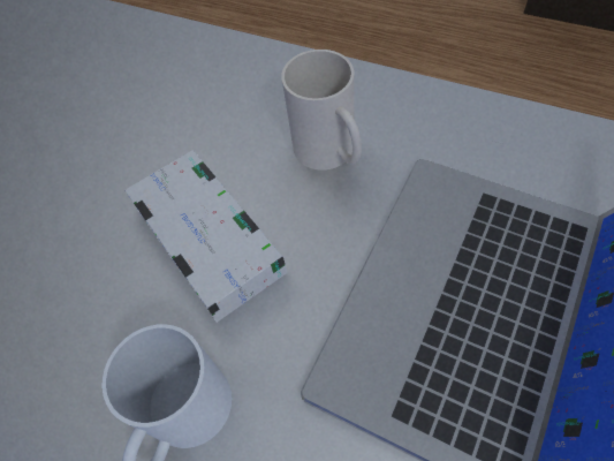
**Estimate how far from the lens the mug at column 160, row 388 is.
[A] 49 cm
[B] 182 cm
[C] 351 cm
[D] 94 cm**
[A] 49 cm

**Tell me the distance from the camera to the box at column 207, row 234.
[A] 12 cm
[B] 53 cm
[C] 32 cm
[D] 20 cm**
[B] 53 cm

**Is the spot at column 453, row 38 at a shallower depth than the spot at column 359, row 261?
[A] Yes
[B] No**
[B] No

**Find the distance between the laptop at column 521, row 344 and the camera.
[A] 102 cm
[B] 47 cm**
[B] 47 cm

**Looking at this photo, what's the depth of the spot at column 257, row 265?
[A] 76 cm
[B] 51 cm
[C] 112 cm
[D] 35 cm**
[B] 51 cm

